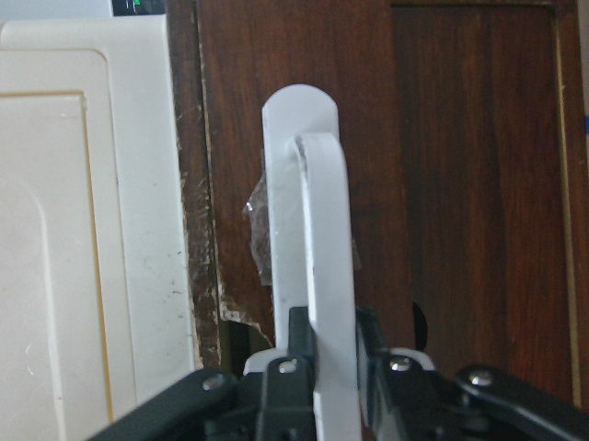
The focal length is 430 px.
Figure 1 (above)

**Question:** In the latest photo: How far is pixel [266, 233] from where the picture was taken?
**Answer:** 7.3 inches

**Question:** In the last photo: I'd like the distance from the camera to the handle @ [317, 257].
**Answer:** 5.5 inches

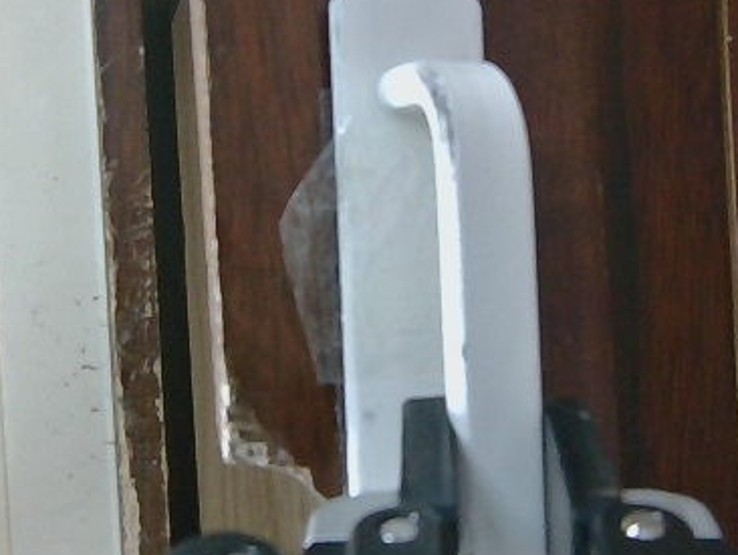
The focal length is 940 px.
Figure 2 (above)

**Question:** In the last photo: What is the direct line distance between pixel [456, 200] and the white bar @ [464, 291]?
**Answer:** 0.5 inches

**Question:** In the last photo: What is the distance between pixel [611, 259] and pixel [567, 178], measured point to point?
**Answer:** 4.7 inches

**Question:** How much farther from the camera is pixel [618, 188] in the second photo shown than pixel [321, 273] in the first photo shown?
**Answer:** 5.9 inches

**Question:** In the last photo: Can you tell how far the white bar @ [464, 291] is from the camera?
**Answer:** 5.6 inches

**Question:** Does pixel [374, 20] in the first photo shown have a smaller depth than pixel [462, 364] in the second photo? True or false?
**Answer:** false

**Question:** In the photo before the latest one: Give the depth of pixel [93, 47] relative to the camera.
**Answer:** 7.7 inches

